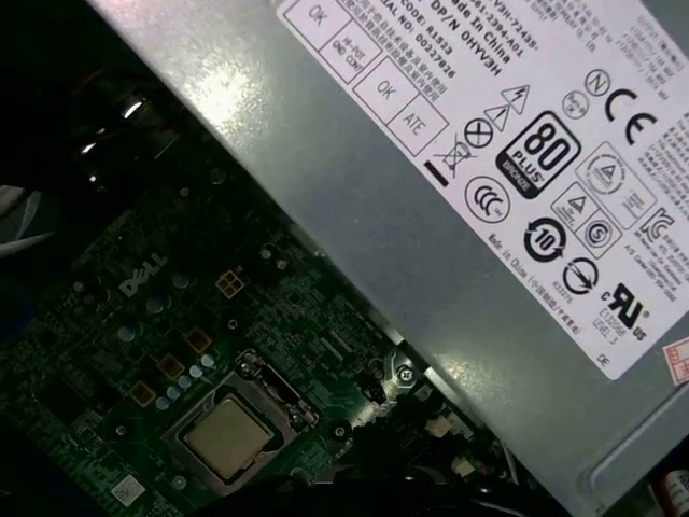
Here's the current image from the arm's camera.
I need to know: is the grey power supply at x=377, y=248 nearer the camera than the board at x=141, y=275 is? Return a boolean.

true

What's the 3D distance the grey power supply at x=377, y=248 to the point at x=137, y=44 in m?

0.046 m

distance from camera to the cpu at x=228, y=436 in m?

0.203 m

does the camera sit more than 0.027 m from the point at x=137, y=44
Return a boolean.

true

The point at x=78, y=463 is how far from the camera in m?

0.205 m

